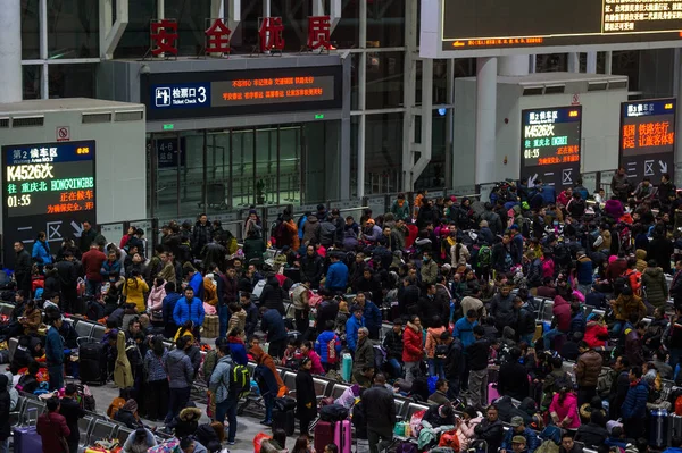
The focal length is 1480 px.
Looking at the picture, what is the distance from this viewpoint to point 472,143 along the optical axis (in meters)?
41.8

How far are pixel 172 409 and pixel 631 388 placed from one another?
6504 millimetres

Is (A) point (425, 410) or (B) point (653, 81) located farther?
(B) point (653, 81)

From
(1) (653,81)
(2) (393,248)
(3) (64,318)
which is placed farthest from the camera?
(1) (653,81)

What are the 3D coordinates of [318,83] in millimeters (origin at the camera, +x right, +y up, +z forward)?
(-576, 3722, 38469)

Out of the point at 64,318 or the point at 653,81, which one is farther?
the point at 653,81

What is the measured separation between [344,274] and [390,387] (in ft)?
18.7

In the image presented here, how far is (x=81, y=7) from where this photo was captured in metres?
36.2

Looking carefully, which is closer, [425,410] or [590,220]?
[425,410]

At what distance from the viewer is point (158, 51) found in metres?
35.7

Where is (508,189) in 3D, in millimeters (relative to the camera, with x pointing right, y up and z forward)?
(4095, 916, 36156)

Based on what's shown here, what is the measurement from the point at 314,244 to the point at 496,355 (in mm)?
5813

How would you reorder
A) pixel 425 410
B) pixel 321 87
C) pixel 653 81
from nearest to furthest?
1. pixel 425 410
2. pixel 321 87
3. pixel 653 81

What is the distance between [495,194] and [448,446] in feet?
55.9

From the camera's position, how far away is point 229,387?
20.6 m

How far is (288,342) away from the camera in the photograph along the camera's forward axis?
23625 millimetres

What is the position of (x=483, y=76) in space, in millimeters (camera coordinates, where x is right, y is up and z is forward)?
(3768, 3963, 39094)

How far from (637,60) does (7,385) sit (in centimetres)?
3304

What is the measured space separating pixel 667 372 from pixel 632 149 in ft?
68.0

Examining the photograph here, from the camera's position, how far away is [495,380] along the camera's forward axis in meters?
22.7

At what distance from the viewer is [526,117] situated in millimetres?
40219

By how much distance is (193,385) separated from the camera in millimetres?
23094

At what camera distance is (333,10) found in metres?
39.2
